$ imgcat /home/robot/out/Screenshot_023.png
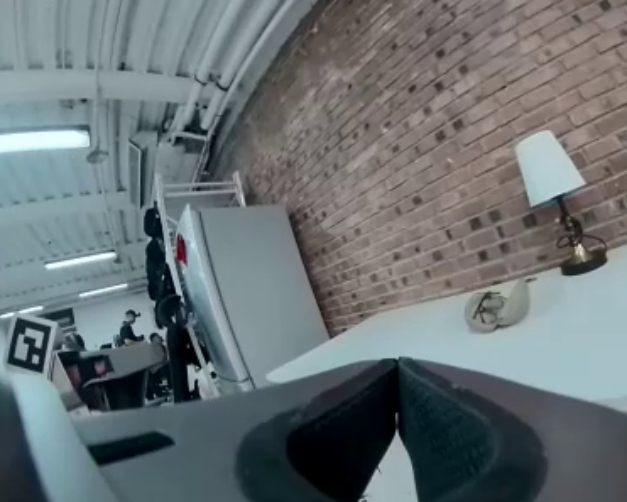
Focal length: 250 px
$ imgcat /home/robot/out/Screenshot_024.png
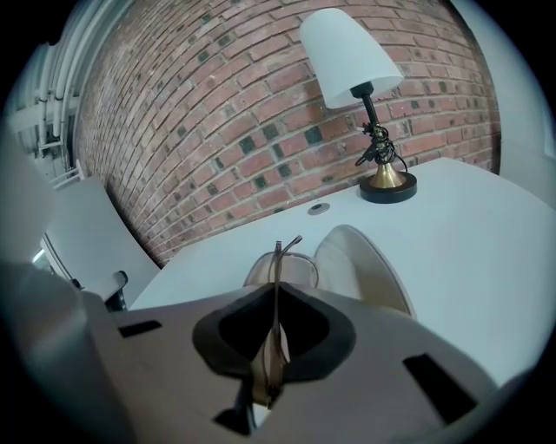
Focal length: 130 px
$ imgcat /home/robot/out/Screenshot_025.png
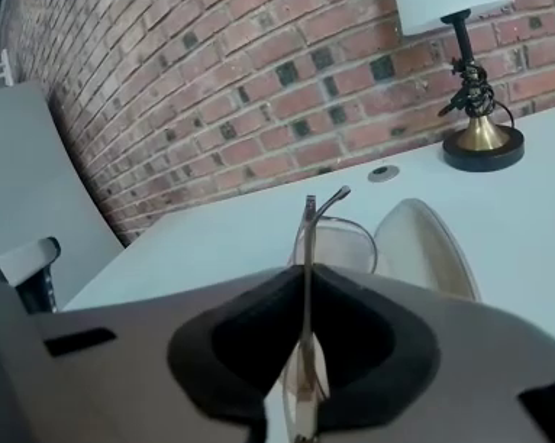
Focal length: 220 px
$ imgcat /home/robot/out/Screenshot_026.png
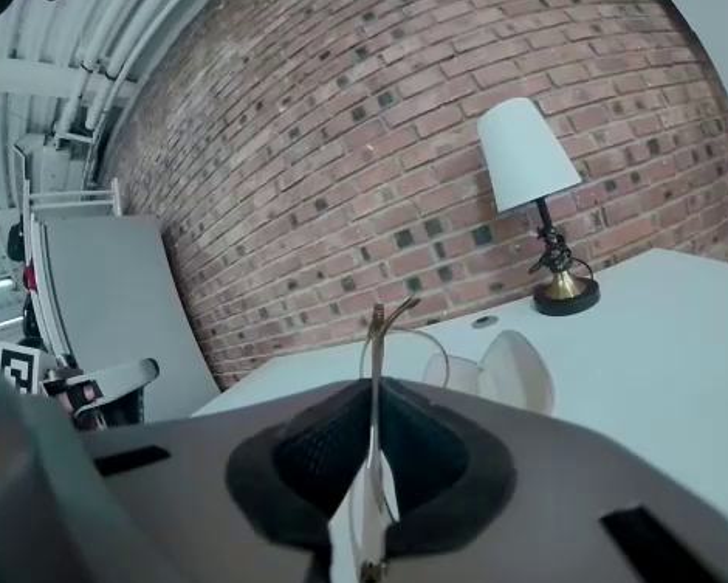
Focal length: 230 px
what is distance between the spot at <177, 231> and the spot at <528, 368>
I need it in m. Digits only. 1.27
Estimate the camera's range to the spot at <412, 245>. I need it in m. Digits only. 0.55
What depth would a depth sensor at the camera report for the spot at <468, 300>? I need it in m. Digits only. 0.54
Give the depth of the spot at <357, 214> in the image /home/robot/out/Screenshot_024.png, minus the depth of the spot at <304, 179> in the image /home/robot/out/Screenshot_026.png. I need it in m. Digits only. -0.37
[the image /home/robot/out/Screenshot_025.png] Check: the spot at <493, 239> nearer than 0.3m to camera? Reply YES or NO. YES
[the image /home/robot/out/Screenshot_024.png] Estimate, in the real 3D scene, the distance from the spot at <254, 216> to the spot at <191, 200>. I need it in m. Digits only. 0.27
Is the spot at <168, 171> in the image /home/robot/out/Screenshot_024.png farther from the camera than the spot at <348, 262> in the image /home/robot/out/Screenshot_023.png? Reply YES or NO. NO
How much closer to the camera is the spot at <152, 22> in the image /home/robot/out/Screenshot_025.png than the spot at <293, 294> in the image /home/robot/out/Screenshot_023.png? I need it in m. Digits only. 1.03
